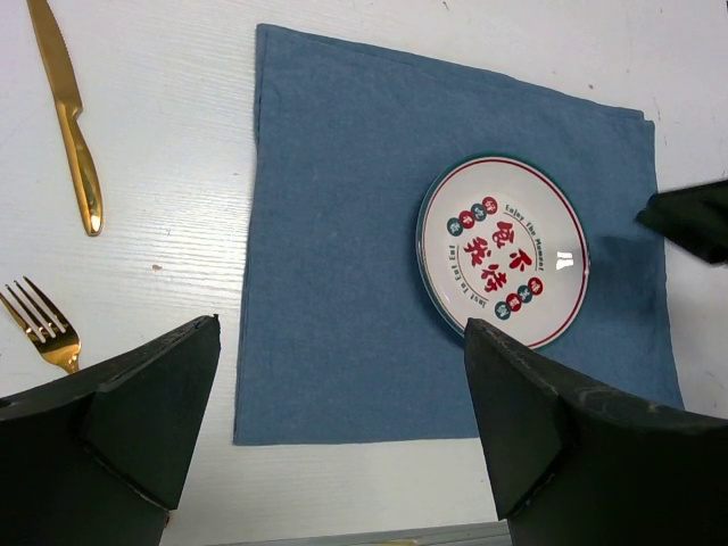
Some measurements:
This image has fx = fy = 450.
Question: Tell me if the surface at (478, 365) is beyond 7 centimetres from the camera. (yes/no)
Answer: Yes

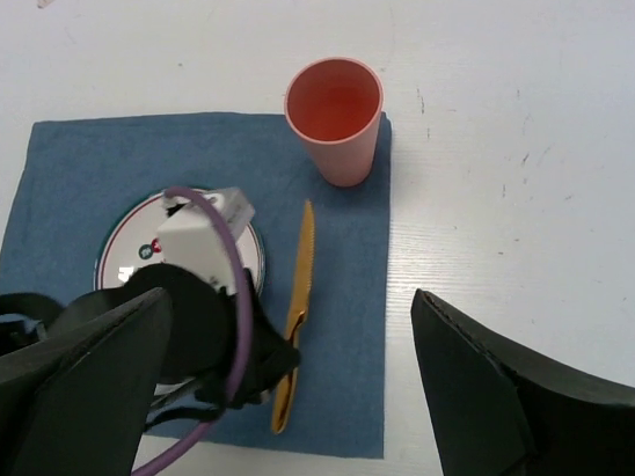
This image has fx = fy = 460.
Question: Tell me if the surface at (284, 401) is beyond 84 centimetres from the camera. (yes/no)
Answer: No

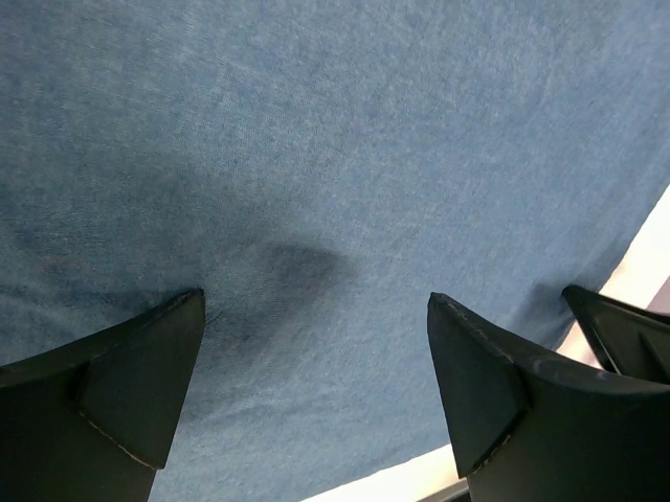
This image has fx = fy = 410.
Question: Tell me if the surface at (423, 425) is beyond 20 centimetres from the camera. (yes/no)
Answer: Yes

